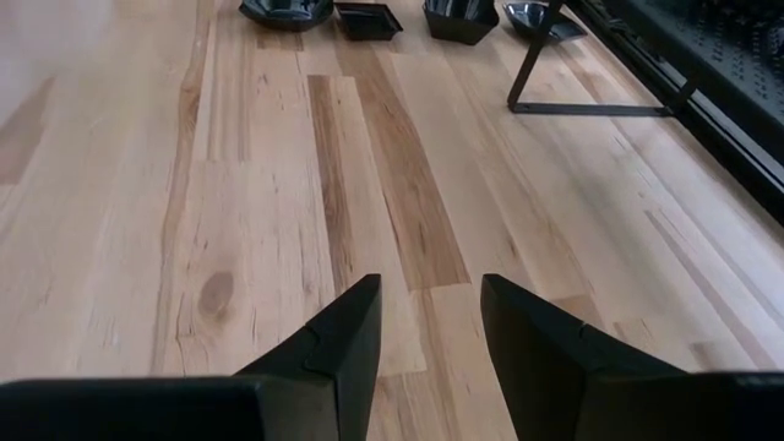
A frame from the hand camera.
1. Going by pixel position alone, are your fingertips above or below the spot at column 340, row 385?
The fingertips appear above the spot at column 340, row 385 in the image.
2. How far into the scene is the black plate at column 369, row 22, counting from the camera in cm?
The camera is separated from the black plate at column 369, row 22 by 43 centimetres.
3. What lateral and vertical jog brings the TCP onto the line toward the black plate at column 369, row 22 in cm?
Aiming the tool tip at the black plate at column 369, row 22 without moving forward requires 5 centimetres left and 11 centimetres up.
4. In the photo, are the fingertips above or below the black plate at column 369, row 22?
In the photo, the fingertips are below the black plate at column 369, row 22.
